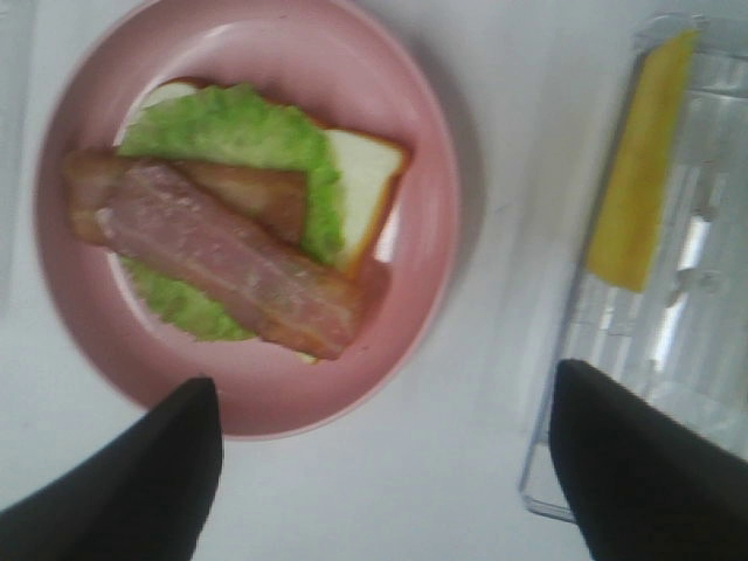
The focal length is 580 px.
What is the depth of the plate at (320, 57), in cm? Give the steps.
Physical size ≈ 19.6 cm
Opposite edges: (36, 219), (457, 219)
Size in the image = 457 - 36 = 421 px
Depth = focal length · physical size / size in the image = 580 · 19.6 / 421 = 27.0 cm
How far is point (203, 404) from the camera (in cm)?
10.9
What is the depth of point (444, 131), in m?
0.24
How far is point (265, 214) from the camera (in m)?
0.26
